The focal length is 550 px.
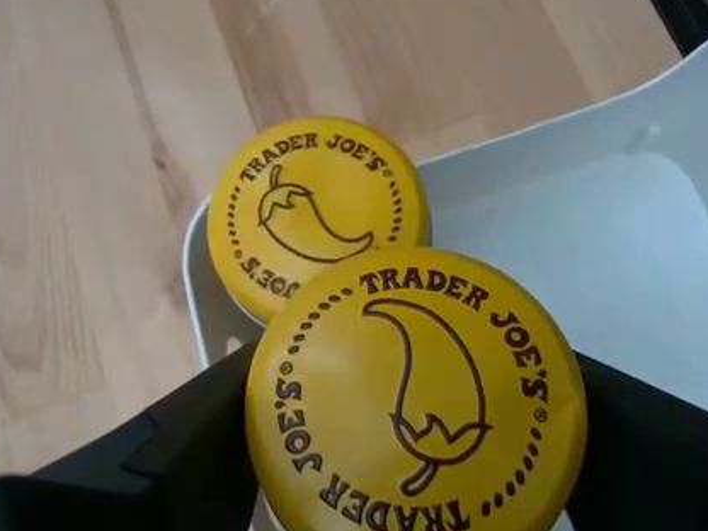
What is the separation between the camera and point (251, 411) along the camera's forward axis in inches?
3.13

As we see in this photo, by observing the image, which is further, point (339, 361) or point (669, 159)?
point (669, 159)

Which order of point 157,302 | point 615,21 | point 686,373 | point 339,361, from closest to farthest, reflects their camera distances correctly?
point 339,361 → point 686,373 → point 157,302 → point 615,21

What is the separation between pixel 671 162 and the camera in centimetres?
21.9

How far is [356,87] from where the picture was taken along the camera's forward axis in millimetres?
247

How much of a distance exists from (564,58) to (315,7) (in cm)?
11.5

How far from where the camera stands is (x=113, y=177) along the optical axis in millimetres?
242

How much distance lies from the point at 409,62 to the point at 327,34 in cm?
4.0

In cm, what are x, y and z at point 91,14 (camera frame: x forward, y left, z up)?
(25.9, 12.5, 12.0)

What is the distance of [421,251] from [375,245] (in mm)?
25

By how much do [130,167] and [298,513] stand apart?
20.7 centimetres

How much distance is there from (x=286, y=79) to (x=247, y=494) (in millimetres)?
203

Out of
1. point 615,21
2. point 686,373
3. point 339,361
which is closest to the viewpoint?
point 339,361

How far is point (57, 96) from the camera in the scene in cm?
25.1

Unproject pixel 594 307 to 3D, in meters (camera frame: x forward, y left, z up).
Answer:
(0.215, -0.093, -0.016)

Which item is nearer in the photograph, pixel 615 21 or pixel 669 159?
pixel 669 159

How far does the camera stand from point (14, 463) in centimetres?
21.7

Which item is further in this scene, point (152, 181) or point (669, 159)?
point (152, 181)

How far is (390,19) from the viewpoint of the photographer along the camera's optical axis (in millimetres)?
253

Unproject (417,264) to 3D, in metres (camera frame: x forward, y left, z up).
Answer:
(0.086, -0.010, 0.000)

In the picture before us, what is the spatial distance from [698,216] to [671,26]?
93 mm

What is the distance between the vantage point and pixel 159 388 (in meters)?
0.22

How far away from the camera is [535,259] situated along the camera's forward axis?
21.9cm
